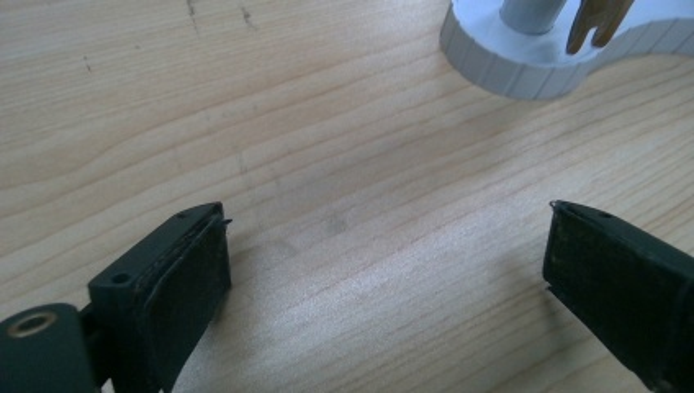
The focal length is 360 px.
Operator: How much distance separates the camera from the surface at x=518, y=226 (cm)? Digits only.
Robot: 10.8
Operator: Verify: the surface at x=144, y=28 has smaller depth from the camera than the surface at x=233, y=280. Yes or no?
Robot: no
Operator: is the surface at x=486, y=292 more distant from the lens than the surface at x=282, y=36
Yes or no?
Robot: no
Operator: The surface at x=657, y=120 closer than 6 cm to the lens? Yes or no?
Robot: no
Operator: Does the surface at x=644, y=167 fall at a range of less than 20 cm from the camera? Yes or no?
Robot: yes
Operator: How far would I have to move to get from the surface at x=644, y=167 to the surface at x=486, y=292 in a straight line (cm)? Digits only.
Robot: 7.3
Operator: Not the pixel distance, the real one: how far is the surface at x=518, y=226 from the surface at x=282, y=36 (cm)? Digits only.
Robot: 11.3
